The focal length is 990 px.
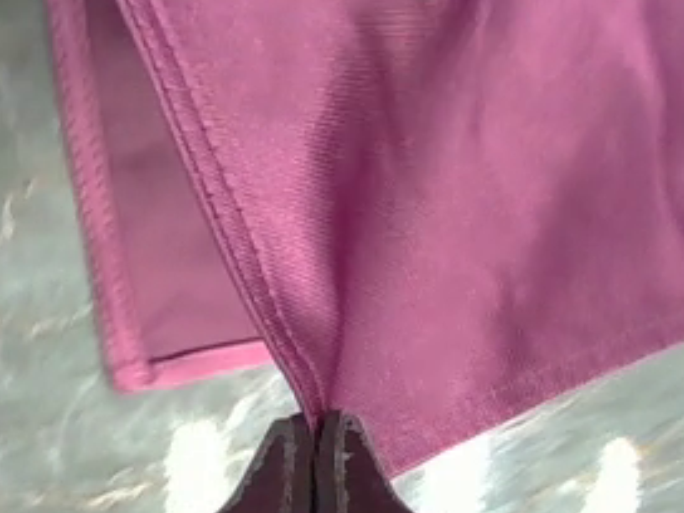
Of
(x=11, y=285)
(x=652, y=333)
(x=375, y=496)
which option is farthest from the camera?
(x=652, y=333)

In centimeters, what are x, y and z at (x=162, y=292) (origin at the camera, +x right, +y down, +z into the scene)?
(-4.3, 0.9, 23.6)

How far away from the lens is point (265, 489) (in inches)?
4.36

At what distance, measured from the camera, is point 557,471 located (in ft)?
1.074

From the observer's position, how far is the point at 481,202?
255 mm

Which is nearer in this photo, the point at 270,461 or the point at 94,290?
the point at 270,461

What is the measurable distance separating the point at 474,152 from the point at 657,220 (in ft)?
0.222

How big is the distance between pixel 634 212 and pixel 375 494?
0.624ft

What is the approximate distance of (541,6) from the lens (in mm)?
247

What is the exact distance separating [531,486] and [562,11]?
0.157 m

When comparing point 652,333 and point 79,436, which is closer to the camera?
point 79,436

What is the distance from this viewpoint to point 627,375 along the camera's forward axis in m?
0.318

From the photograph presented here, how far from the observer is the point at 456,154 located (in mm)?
249

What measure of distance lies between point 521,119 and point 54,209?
0.388ft

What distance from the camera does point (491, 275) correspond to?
26.1cm

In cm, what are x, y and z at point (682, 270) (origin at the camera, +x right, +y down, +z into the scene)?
(10.0, 0.4, 29.1)

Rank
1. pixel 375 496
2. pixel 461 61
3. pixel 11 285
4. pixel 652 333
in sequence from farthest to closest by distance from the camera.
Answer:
pixel 652 333 → pixel 461 61 → pixel 11 285 → pixel 375 496

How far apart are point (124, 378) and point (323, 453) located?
0.128 m

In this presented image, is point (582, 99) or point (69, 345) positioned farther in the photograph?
point (582, 99)

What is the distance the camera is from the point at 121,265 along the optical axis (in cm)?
22.9

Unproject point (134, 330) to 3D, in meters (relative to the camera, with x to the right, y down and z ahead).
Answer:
(-0.050, 0.018, 0.238)

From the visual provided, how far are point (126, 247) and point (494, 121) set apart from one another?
0.097 m

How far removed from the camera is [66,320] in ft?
0.755
